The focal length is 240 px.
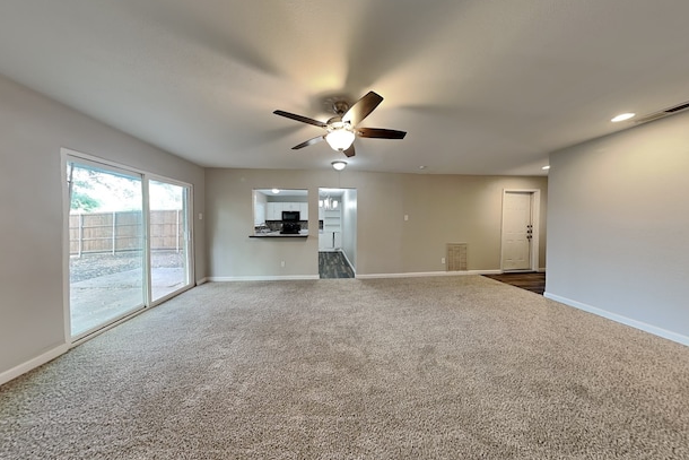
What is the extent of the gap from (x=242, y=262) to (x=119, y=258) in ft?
7.21

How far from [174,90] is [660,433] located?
407cm

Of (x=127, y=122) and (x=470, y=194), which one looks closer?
(x=127, y=122)

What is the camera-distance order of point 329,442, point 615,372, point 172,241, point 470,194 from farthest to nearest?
point 470,194, point 172,241, point 615,372, point 329,442

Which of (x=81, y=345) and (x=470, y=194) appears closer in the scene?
(x=81, y=345)

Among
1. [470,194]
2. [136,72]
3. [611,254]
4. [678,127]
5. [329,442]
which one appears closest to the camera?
[329,442]

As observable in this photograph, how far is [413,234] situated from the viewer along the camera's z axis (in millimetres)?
5572

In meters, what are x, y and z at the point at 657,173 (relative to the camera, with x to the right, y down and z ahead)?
(3.48, -0.63, 2.74)

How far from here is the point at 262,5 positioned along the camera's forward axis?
1.18 m

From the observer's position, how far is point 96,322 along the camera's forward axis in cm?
269

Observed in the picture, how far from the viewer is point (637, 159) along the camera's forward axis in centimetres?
290

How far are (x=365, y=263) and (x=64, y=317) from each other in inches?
174

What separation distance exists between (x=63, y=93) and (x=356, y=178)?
4260mm

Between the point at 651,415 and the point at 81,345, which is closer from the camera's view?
the point at 651,415

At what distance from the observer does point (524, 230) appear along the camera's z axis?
5985 millimetres

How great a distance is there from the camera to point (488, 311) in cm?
341

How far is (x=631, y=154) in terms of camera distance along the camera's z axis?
9.67 ft

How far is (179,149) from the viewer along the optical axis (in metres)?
3.59

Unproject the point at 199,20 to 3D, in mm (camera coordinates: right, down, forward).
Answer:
(-790, -1135, 1270)

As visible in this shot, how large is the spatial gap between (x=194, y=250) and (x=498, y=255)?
668cm

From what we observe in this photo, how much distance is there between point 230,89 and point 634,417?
3654 mm

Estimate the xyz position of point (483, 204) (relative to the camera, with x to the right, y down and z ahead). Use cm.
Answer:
(328, -62, 575)

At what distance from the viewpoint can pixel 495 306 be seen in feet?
11.7
